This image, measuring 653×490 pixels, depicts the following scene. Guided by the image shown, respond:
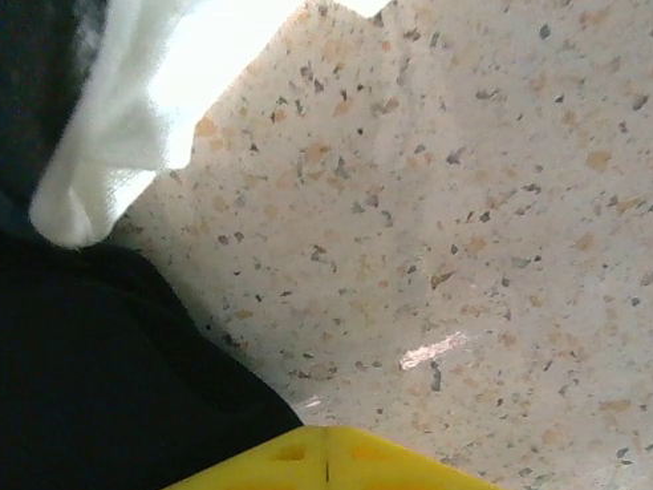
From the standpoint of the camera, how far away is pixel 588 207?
4.18 inches

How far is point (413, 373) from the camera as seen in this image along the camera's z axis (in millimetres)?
117

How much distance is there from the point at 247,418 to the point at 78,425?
26 mm

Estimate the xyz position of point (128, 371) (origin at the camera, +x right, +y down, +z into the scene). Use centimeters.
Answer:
(-2.9, 1.8, 7.5)

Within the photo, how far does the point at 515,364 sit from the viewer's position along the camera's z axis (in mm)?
118

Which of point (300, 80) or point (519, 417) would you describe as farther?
point (519, 417)

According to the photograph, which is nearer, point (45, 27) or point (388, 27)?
point (45, 27)

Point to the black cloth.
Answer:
(27, 401)

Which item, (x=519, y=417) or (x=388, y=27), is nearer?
(x=388, y=27)

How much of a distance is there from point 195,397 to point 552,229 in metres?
0.08

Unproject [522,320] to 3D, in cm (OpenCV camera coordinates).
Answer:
(4.3, 1.7, 11.4)

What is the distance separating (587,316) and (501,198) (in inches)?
1.39

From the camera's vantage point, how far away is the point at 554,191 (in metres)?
0.10

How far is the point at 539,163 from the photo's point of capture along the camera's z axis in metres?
0.10

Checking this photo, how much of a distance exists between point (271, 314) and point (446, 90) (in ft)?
0.19

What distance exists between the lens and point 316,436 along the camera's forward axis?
8.4cm

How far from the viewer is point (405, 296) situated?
111 mm

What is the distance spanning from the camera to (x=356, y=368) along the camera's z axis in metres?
0.12
